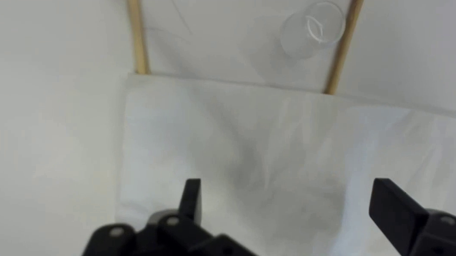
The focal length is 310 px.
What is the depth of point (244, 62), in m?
0.181
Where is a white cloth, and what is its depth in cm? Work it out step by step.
Location: (287, 151)
Edges: (123, 156), (445, 195)
Apparent span = sqrt((445 - 123)^2 + (195 - 156)^2) = 324 px
Physical span: about 21.3 cm
Depth = focal length * physical span / apparent span = 310 * 21.3 / 324 = 20.4 cm
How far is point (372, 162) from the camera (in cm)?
20.2
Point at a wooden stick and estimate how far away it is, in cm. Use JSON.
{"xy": [331, 88], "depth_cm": 18.9}
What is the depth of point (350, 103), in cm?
19.3
